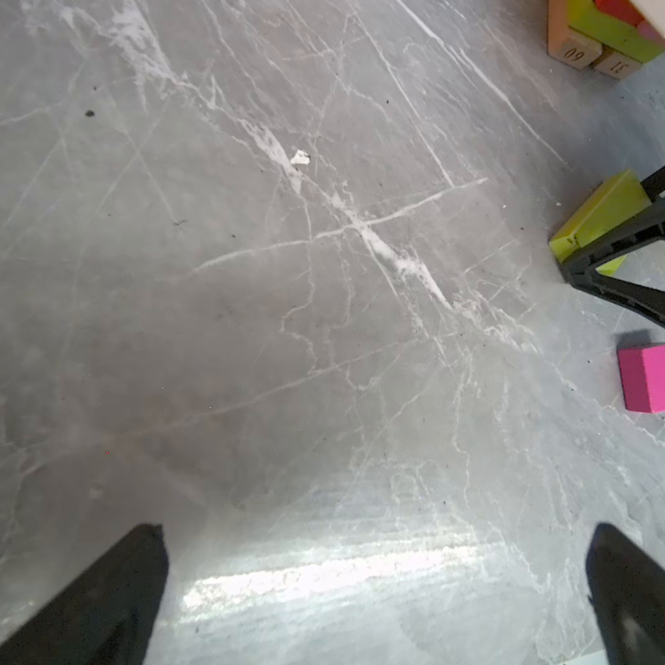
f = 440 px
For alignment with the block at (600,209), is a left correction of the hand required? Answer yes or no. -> No.
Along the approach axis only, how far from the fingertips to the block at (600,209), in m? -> Approximately 0.151 metres.
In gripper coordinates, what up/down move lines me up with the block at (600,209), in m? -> Up: 0.027 metres.
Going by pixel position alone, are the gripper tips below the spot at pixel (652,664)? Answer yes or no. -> No.
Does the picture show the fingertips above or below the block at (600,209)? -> Below.
